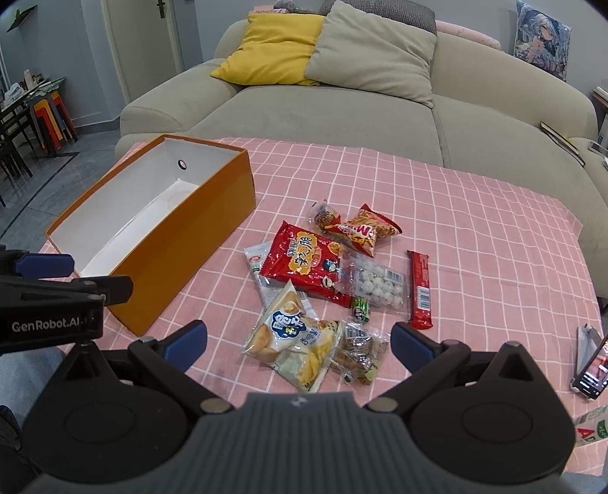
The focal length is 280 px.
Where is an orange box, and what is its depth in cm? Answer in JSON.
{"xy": [170, 184], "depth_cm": 54.2}
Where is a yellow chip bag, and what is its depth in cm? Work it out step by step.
Location: (294, 344)
Opposite edges: (263, 314), (330, 360)
Apparent size = sqrt((330 - 263)**2 + (360 - 314)**2) = 81 px
Actual size ~ 9.0 cm
Distance from the camera = focal length * actual size / apparent size = 280 * 9.0 / 81 = 31.1 cm
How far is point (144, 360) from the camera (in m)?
0.072
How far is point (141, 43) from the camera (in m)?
1.741
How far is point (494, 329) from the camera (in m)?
0.325
